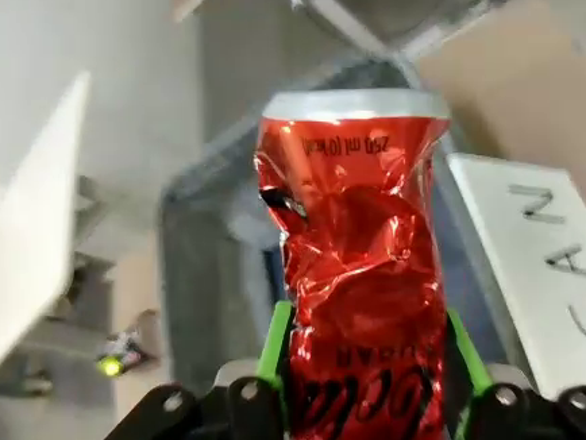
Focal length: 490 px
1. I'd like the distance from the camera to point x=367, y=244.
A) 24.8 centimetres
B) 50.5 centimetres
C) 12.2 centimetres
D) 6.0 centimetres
C
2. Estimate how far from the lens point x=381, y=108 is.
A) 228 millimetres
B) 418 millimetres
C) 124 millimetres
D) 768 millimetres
C
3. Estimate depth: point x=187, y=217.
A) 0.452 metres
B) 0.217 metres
A
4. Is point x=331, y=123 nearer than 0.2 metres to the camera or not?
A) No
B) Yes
B
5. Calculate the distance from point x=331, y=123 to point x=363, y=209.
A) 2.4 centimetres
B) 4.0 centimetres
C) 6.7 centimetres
A
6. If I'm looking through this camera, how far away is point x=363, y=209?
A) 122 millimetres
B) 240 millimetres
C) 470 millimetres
A
